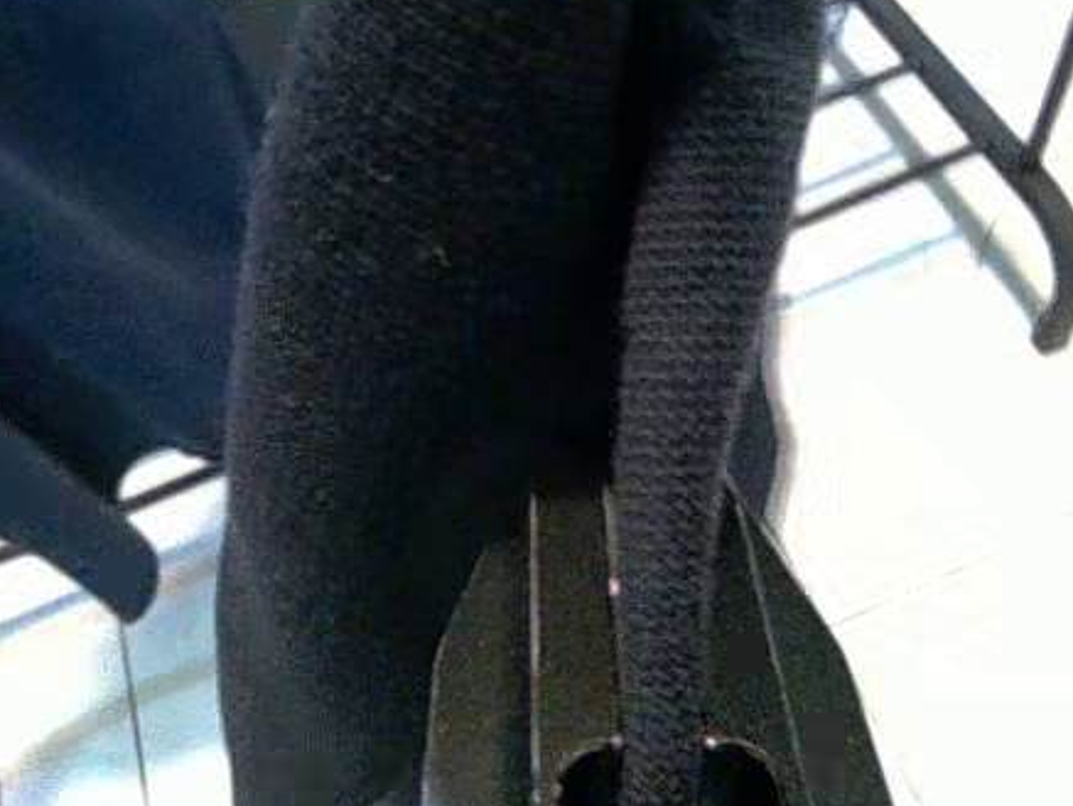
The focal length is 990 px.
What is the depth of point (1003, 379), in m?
0.828
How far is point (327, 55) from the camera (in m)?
0.067
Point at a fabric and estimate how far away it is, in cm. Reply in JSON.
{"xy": [521, 190], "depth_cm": 7.0}
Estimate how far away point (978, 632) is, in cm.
72.1
